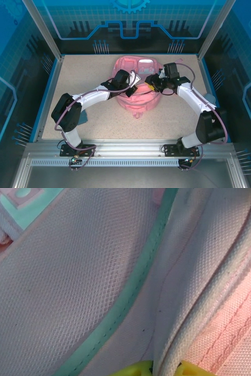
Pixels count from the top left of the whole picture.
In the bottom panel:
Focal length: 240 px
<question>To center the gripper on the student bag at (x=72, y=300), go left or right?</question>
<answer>left</answer>
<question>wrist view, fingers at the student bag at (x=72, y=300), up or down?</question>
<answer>up</answer>
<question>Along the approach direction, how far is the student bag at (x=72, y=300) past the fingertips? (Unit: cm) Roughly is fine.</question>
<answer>3</answer>
